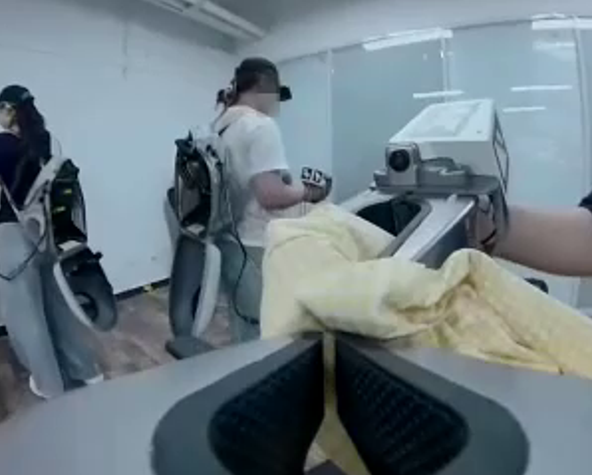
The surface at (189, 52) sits 2.70 metres from the camera.
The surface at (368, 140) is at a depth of 2.50 metres.
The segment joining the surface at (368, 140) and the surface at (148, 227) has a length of 2.21 metres.
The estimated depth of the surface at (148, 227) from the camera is 2.75 metres.
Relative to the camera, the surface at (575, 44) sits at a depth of 1.39 metres.
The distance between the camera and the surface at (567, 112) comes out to 1.57 metres.
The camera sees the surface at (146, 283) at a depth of 2.82 metres.
